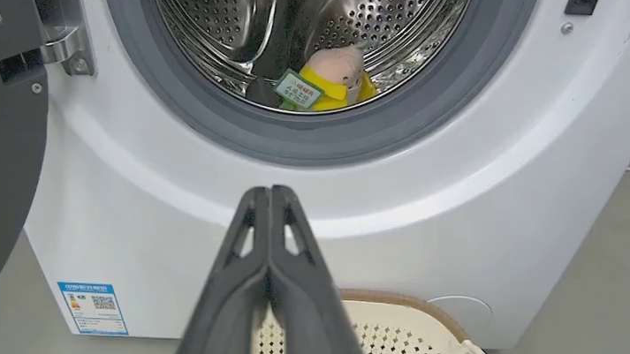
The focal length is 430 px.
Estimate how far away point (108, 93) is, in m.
0.393
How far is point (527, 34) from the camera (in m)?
0.350
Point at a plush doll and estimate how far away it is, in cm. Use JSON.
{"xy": [332, 71], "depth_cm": 50.9}
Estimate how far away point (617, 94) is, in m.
0.351
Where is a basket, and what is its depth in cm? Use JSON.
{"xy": [419, 350], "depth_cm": 51.9}
